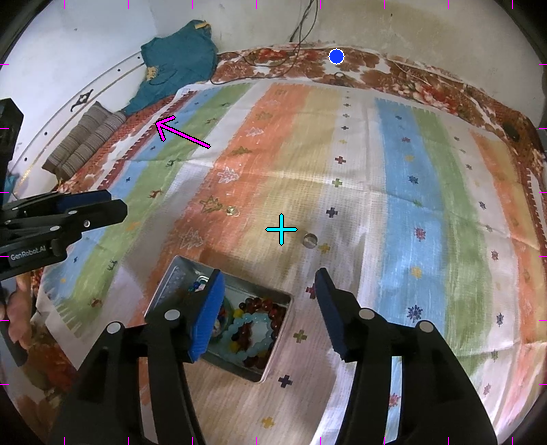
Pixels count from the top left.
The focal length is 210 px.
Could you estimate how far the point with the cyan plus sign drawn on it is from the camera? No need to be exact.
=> Close to 294 mm.
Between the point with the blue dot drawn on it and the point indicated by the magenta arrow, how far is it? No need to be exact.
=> Looks like 708 mm.
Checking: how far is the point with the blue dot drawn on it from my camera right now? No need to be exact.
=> 604 mm, roughly.
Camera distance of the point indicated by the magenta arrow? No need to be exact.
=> It's about 552 mm away.
